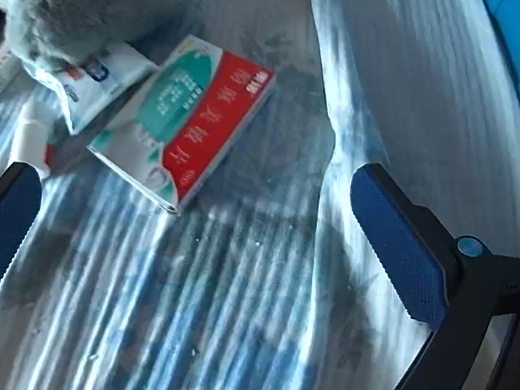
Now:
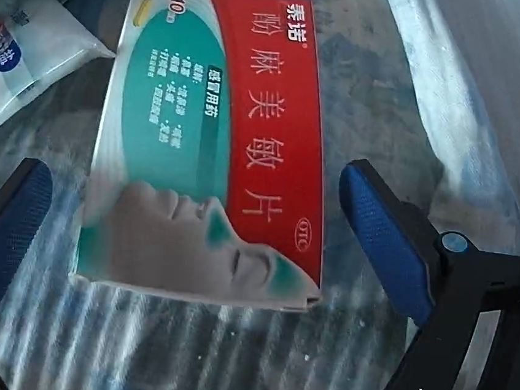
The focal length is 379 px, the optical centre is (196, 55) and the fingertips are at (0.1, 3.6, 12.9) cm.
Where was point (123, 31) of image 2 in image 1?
[164, 61]
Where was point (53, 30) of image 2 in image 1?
[126, 59]
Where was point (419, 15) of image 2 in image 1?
[331, 51]
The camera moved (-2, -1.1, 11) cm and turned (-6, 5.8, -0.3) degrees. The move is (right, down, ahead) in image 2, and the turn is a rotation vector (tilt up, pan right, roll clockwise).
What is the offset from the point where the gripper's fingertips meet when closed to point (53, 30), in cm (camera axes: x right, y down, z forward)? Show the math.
In image 1: (126, 59)
Lens distortion: too large to triangulate
Depth by eye ≈ 12.6 cm
Right of the camera ≈ -5.0 cm
Down from the camera ≈ -0.9 cm
Offset = (right, down, depth) − fingertips = (-5.0, -0.9, 12.6) − (0.1, 3.6, 12.9) = (-5.1, -4.5, -0.3) cm
If I closed now, would that point be between the fingertips? no
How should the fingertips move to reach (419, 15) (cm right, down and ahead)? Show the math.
In image 1: (331, 51)
Lens distortion: too large to triangulate
Depth by eye ≈ 12.1 cm
Right of the camera ≈ 8.2 cm
Down from the camera ≈ -1.5 cm
Offset = (right, down, depth) − fingertips = (8.2, -1.5, 12.1) − (0.1, 3.6, 12.9) = (8.1, -5.1, -0.8) cm
If I closed now, would that point be between the fingertips? no
